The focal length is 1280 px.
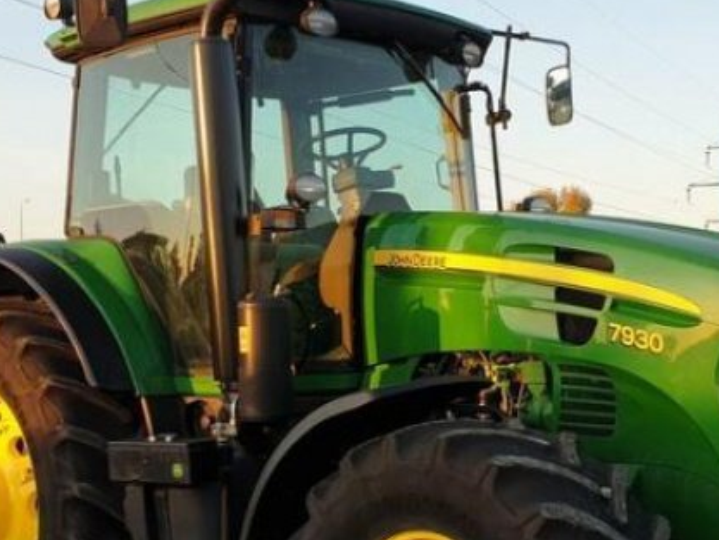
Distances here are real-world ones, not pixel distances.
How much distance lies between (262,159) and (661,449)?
169 centimetres

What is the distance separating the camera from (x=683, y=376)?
338 centimetres

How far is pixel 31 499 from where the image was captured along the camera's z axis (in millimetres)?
4716

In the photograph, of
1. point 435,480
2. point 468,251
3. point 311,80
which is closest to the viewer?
point 435,480

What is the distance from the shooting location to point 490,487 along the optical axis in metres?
3.02

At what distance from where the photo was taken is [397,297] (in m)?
4.01

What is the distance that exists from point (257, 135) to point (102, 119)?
0.95 metres

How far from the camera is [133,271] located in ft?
15.6

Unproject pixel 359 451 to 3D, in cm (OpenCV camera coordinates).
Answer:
(0, 48, 338)

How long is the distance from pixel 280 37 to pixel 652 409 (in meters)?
1.85

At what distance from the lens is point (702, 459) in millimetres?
3366

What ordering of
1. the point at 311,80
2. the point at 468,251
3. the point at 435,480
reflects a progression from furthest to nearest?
the point at 311,80 > the point at 468,251 > the point at 435,480

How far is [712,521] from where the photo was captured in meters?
3.36

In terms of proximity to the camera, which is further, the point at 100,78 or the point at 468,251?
the point at 100,78

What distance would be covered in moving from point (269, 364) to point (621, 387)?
42.9 inches

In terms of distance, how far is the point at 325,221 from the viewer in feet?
14.4

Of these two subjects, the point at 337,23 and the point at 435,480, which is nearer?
the point at 435,480

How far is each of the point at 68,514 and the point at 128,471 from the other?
0.91ft

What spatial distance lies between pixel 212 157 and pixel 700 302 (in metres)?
1.64

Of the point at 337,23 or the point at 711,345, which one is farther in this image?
the point at 337,23

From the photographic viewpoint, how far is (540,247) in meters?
3.72

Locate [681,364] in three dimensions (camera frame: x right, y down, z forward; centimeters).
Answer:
(86, 25, 339)

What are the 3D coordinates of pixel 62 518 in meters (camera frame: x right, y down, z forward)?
(-1.00, 0.84, 4.34)
